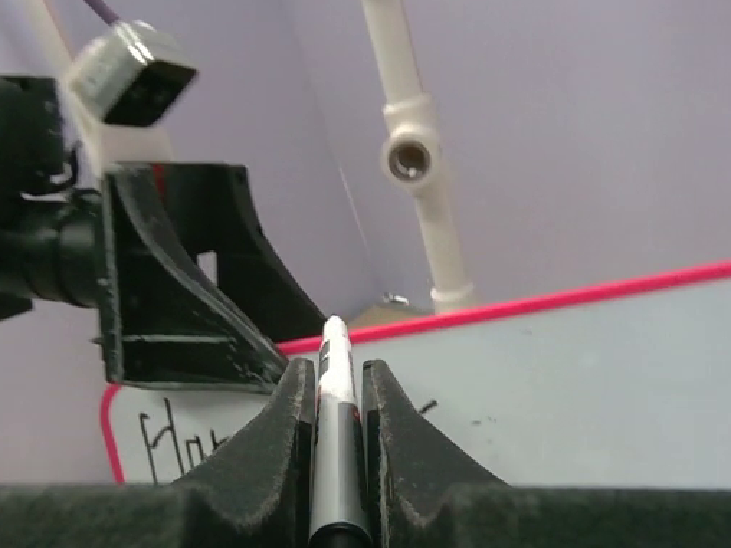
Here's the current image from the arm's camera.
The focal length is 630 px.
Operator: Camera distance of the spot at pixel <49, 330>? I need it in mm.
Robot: ~702 mm
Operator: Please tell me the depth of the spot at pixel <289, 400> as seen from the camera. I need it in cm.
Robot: ~12.4 cm
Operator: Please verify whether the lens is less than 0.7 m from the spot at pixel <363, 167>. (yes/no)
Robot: No
